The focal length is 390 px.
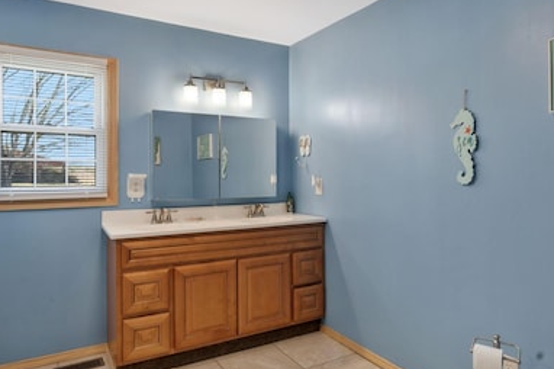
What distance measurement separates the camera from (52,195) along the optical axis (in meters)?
2.72

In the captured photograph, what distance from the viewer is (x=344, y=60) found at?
116 inches

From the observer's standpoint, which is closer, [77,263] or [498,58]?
[498,58]

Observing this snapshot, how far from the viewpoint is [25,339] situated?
2.68 meters

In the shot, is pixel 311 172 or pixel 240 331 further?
pixel 311 172

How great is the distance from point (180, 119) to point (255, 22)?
959mm

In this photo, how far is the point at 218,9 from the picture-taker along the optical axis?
2.81 meters

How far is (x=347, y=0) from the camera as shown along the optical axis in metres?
2.67

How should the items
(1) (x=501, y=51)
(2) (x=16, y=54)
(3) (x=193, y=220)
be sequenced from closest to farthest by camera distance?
(1) (x=501, y=51) → (2) (x=16, y=54) → (3) (x=193, y=220)

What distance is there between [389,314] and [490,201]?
41.3 inches

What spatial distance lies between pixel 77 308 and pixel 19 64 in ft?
5.56

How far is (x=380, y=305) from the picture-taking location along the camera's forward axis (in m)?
2.67

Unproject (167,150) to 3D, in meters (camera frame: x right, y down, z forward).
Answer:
(-0.85, -0.27, 3.08)

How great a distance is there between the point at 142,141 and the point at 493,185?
238cm

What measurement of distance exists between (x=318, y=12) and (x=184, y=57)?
1.10m

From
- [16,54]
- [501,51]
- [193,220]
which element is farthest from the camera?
[193,220]

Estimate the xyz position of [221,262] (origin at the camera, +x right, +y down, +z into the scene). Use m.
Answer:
(-0.39, 0.54, 2.78)

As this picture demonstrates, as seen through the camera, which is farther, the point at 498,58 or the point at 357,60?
the point at 357,60

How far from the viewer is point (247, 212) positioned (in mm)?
3452

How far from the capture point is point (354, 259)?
291cm

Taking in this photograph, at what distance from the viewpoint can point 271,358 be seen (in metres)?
2.81

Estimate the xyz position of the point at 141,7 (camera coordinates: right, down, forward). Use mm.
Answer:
(-957, -1250, 2791)

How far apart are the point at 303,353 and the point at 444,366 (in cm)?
101
